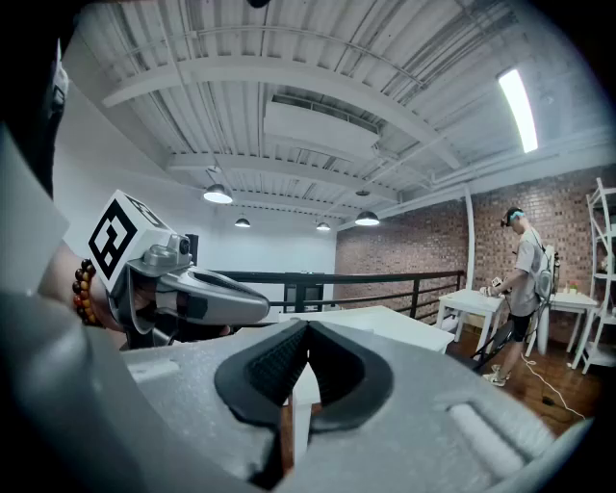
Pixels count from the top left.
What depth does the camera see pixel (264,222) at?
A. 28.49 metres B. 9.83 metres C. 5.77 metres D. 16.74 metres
C. 5.77 metres
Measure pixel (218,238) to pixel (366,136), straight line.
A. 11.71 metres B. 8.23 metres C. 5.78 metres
C. 5.78 metres
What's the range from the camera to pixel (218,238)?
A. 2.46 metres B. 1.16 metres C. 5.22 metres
C. 5.22 metres
